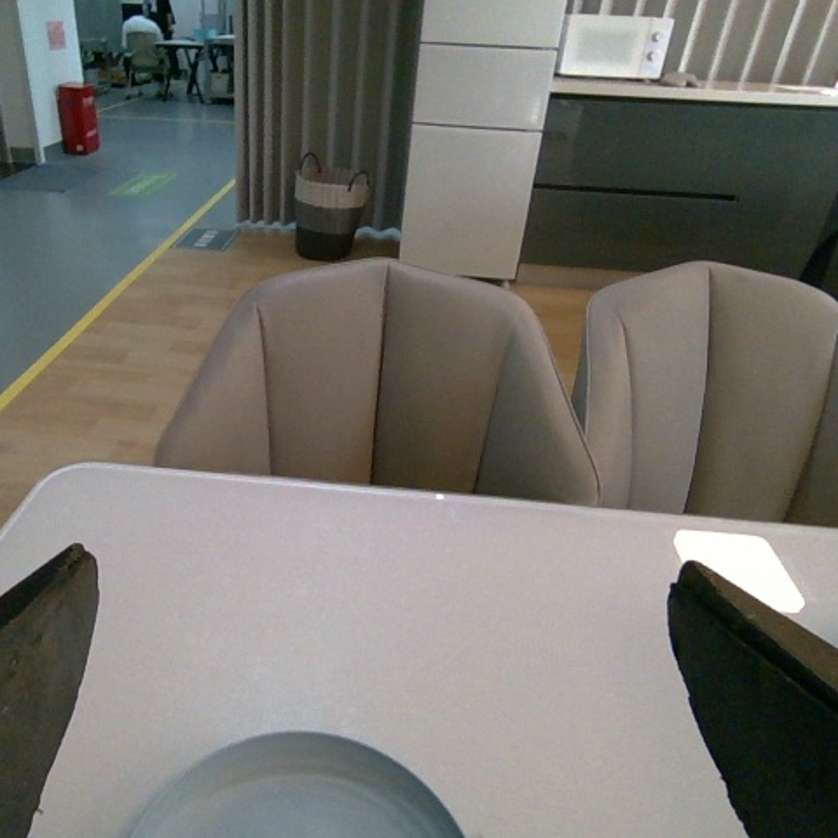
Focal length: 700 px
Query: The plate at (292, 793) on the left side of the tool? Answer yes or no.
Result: yes
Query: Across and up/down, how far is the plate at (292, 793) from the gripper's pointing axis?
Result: left by 0.9 in and down by 13.4 in
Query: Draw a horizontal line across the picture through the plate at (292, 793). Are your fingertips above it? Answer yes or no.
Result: yes
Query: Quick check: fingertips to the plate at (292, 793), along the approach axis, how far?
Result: 7.1 in
